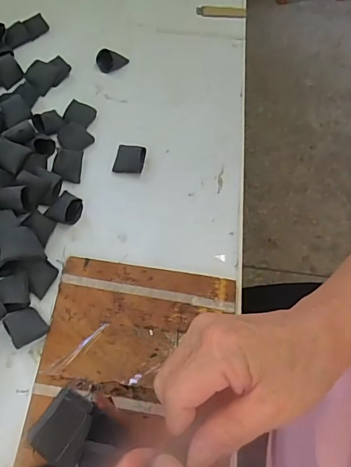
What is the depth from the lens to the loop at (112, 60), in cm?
58.6
